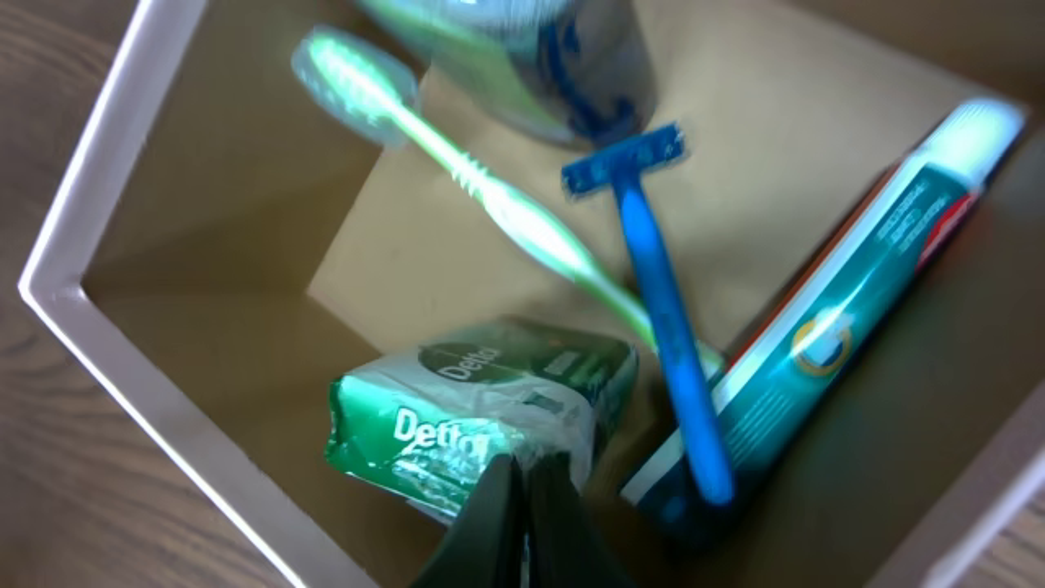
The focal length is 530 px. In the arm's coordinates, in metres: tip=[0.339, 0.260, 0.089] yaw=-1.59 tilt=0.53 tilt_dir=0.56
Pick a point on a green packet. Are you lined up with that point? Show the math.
Green packet: pixel (436, 432)
Where the gripper would land: (603, 391)
Offset right in the picture ≈ -0.016 m
Offset up in the picture ≈ 0.009 m (measured parallel to the ground, though from here the point appears below the landing spot)
Picture right, in the arm's axes = (cos(yaw), sin(yaw)) = (cos(-1.59), sin(-1.59)) = (-0.019, -1.000)
Picture up, in the arm's axes = (-sin(yaw), cos(yaw)) = (1.000, -0.019)
Move = offset right · picture right + offset up · picture up = -0.016 · (-0.019, -1.000) + 0.009 · (1.000, -0.019) = (0.009, 0.016) m
New position = tip + move = (0.339, 0.260) + (0.009, 0.016) = (0.348, 0.276) m
Length of the move = √(0.009² + 0.016²) = 0.018 m
Lined up (within 0.02 m)? 0.018 < 0.02, so yes
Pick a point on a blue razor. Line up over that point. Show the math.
Blue razor: pixel (614, 169)
Where the gripper would land: (603, 391)
Offset right in the picture ≈ 0.006 m
Offset up in the picture ≈ 0.077 m
Picture right, in the arm's axes = (cos(yaw), sin(yaw)) = (cos(-1.59), sin(-1.59)) = (-0.019, -1.000)
Picture up, in the arm's axes = (-sin(yaw), cos(yaw)) = (1.000, -0.019)
Move = offset right · picture right + offset up · picture up = 0.006 · (-0.019, -1.000) + 0.077 · (1.000, -0.019) = (0.077, -0.007) m
New position = tip + move = (0.339, 0.260) + (0.077, -0.007) = (0.416, 0.253) m
Length of the move = √(0.077² + (-0.007)²) = 0.077 m
Lined up to begin with (within 0.02 m)? 0.077 ≥ 0.02, so no
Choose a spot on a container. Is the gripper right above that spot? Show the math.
Container: pixel (258, 252)
Where the gripper would land: (603, 391)
Offset right in the picture ≈ -0.120 m
Offset up in the picture ≈ 0.050 m
Picture right, in the arm's axes = (cos(yaw), sin(yaw)) = (cos(-1.59), sin(-1.59)) = (-0.019, -1.000)
Picture up, in the arm's axes = (-sin(yaw), cos(yaw)) = (1.000, -0.019)
Move = offset right · picture right + offset up · picture up = -0.120 · (-0.019, -1.000) + 0.050 · (1.000, -0.019) = (0.052, 0.119) m
New position = tip + move = (0.339, 0.260) + (0.052, 0.119) = (0.391, 0.379) m
Length of the move = √(0.052² + 0.119²) = 0.130 m
Lined up (within 0.02 m)? 0.130 ≥ 0.02, so no
